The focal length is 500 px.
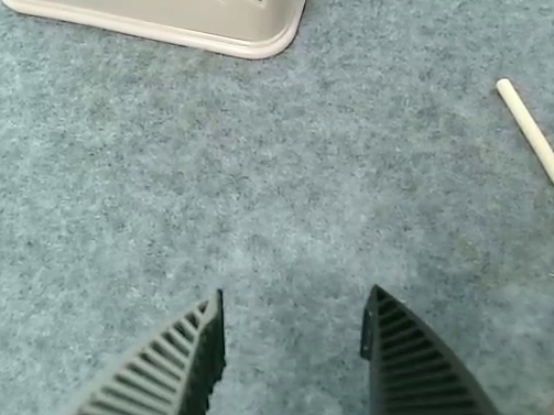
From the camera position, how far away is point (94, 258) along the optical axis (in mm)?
195

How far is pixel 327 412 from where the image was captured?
6.68 inches

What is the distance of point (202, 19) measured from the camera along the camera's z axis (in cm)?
22.3

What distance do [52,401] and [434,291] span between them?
0.143 metres

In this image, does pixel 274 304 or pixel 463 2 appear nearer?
pixel 274 304

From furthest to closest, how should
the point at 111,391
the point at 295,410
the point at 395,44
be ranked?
the point at 395,44 > the point at 295,410 > the point at 111,391

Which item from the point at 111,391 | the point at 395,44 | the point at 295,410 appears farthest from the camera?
the point at 395,44

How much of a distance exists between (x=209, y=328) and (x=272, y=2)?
151 millimetres

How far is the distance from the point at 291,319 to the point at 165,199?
0.233 ft

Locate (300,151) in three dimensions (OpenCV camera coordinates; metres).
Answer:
(0.010, -0.024, 0.211)

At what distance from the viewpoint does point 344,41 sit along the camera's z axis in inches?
9.22

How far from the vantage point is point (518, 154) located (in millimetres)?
208

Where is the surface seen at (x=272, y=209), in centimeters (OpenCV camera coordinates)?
(-0.2, 0.1, 20.1)

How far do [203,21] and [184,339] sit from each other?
6.42 inches

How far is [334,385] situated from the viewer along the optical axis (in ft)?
0.568

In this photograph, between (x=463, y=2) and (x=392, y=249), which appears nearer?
(x=392, y=249)

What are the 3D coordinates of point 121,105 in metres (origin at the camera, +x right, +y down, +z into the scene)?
(-0.069, -0.045, 0.223)

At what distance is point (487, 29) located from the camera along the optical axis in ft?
0.772

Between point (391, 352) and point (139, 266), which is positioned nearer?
point (391, 352)

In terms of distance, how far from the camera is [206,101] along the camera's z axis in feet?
0.730

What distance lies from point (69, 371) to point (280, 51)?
16.0 centimetres

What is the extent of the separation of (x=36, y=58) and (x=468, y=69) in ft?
0.649

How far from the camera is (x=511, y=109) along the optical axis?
8.49 inches
